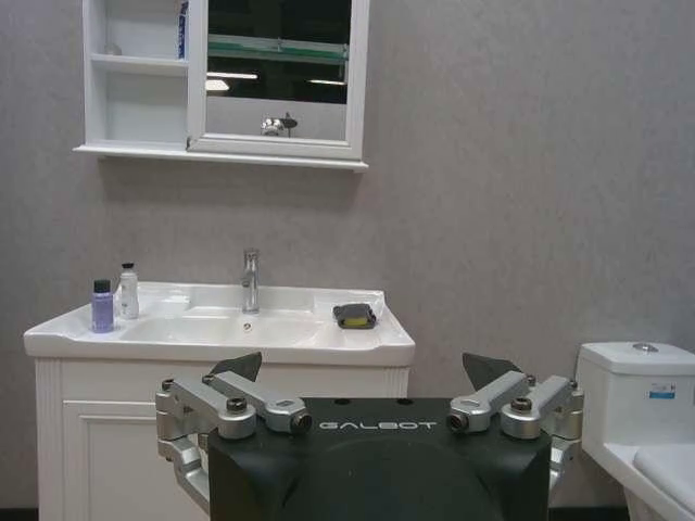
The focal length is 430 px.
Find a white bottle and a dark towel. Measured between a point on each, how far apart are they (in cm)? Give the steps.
White bottle: pixel (128, 291), depth ≈ 111.2 cm
Dark towel: pixel (355, 315), depth ≈ 116.6 cm
Gap across the image ≈ 60.3 cm
Depth gap = 116.6 - 111.2 = 5.4 cm
Straight-line distance = sqrt(gap across the image^2 + depth gap^2) = sqrt(60.3^2 + 5.4^2) = 60.5 cm
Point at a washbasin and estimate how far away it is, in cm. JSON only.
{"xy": [218, 345], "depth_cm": 85.6}
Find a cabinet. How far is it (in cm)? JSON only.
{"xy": [136, 98], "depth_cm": 123.0}
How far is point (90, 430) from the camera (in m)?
0.878
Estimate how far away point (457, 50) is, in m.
1.281
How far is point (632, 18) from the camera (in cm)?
130.6
